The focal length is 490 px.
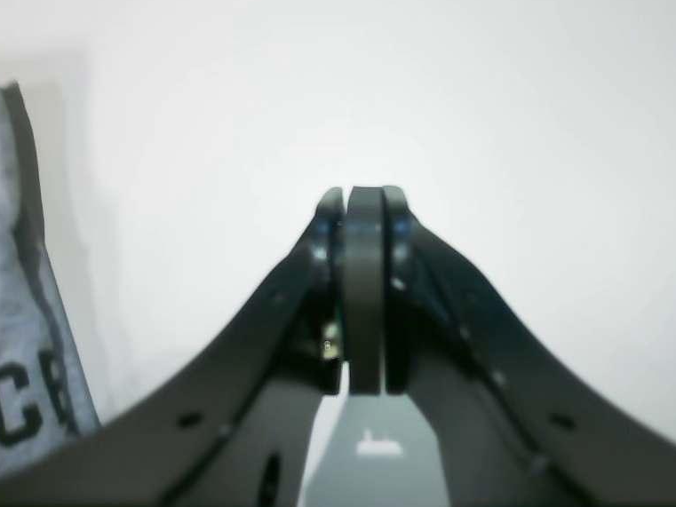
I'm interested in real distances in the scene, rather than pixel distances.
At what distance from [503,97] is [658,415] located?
0.185 meters

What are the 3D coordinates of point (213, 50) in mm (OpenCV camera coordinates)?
(-66, -110, 274)

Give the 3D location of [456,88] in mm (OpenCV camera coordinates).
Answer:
(66, -91, 262)

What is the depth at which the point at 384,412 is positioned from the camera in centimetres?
23.5

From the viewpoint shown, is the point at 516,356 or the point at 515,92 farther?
the point at 515,92

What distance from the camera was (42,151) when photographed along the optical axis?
269 millimetres

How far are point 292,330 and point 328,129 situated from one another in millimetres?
198

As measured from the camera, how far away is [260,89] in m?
0.268

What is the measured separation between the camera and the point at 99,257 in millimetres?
256

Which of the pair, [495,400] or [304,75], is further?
[304,75]

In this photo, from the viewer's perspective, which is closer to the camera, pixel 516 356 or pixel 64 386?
pixel 516 356

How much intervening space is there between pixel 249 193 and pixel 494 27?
0.166 meters

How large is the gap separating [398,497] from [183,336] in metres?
0.127

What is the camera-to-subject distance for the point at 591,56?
0.853 feet

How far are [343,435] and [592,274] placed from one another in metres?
0.150

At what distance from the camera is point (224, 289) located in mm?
248

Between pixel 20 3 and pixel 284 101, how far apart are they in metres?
0.153

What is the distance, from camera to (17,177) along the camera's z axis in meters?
0.254

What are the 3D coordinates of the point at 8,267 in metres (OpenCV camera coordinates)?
(-0.150, 0.006, 0.246)

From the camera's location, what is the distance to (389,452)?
0.759ft

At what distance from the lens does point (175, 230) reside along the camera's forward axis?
0.841ft
